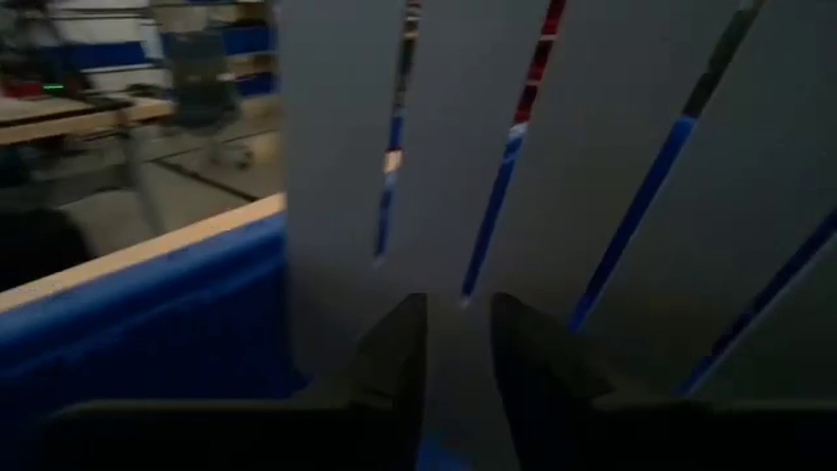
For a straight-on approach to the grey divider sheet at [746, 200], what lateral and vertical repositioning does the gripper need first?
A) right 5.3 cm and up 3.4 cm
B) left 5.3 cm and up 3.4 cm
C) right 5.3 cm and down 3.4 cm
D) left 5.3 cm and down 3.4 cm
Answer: A
